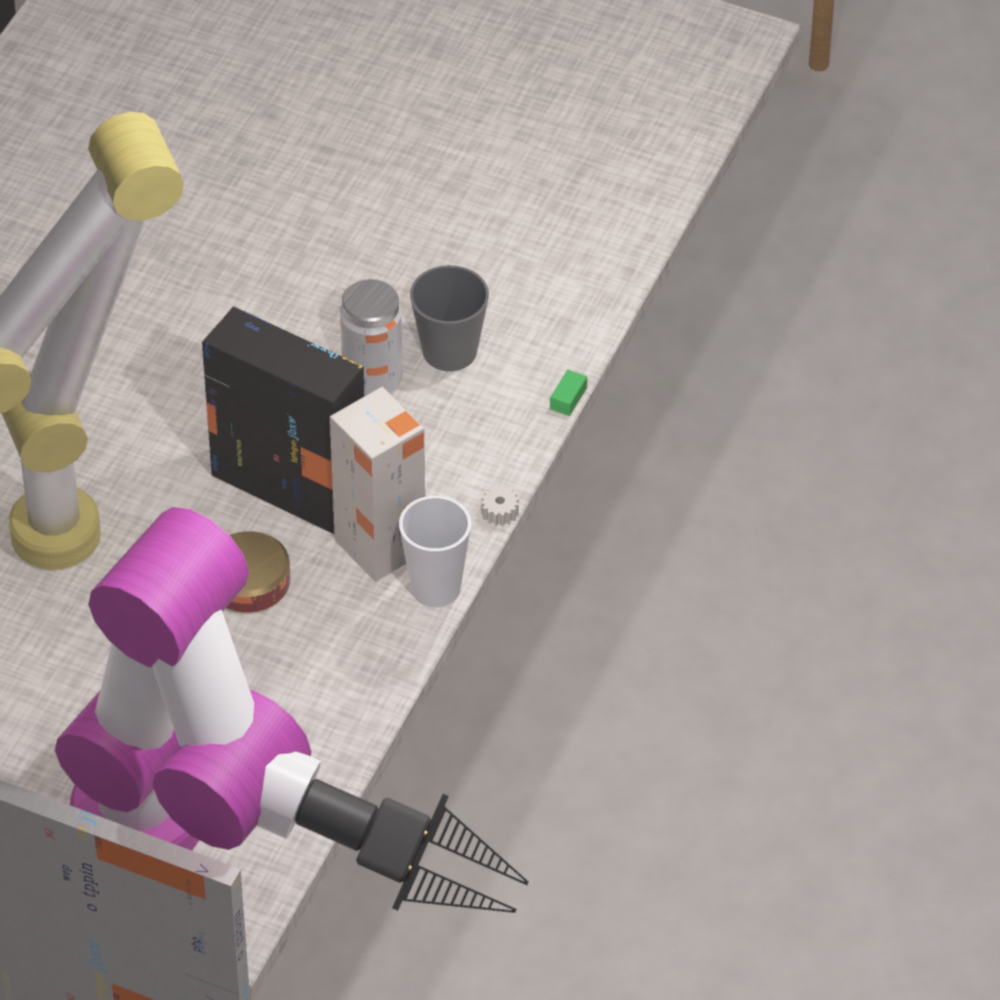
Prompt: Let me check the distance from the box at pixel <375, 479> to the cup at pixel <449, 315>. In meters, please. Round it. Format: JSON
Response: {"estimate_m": 0.4}

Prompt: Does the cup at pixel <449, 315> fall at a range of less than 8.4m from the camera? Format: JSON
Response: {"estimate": true}

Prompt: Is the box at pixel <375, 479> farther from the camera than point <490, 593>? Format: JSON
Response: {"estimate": false}

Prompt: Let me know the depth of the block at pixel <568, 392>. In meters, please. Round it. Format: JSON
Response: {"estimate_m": 4.5}

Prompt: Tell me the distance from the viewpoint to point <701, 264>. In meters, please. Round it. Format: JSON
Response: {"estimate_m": 5.7}

